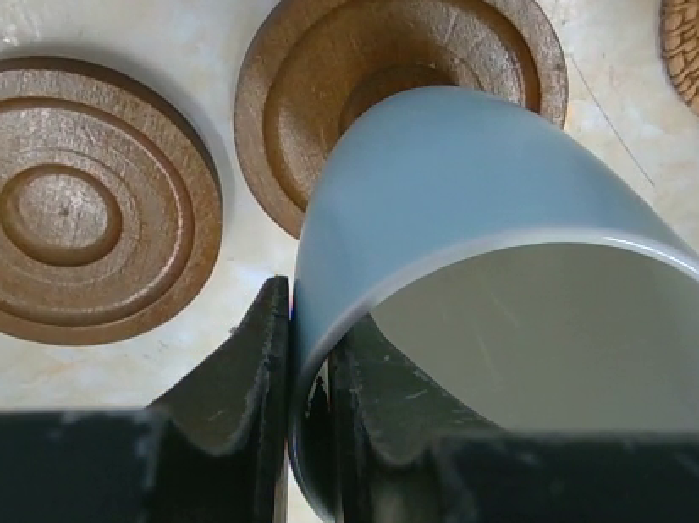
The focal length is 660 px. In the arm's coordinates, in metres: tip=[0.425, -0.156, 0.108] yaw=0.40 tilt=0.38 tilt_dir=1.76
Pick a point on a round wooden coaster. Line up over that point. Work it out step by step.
Round wooden coaster: at (55, 200)
Where the gripper would land: (297, 156)
Gap right in the picture: about -0.083 m
Gap up in the picture: about -0.013 m
Picture right, in the arm's axes = (cos(yaw), sin(yaw)) = (cos(0.40), sin(0.40)) = (0.921, 0.389)
Picture up, in the arm's axes = (-sin(yaw), cos(yaw)) = (-0.389, 0.921)
Move = gap right * picture right + gap up * picture up = -0.083 * (0.921, 0.389) + (-0.013) * (-0.389, 0.921) = (-0.071, -0.044) m
Goal = tip + move = (0.425, -0.156) + (-0.071, -0.044) = (0.354, -0.200) m
Distance to move = sqrt((-0.071)^2 + (-0.044)^2) = 0.084 m
Lined up to begin with (within 0.02 m)? 0.084 >= 0.02, so no
